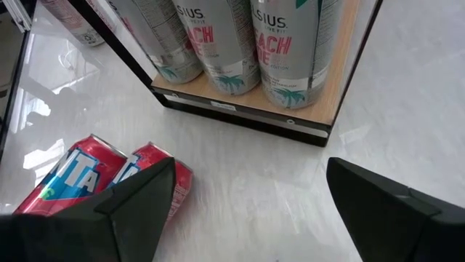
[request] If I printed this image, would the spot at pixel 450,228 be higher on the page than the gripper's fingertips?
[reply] no
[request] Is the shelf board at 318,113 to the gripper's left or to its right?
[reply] right
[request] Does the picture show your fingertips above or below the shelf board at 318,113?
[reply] below
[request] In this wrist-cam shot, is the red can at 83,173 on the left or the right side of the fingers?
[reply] left
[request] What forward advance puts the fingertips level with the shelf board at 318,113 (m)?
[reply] about 0.106 m
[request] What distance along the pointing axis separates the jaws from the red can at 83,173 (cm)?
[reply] about 8.8 cm
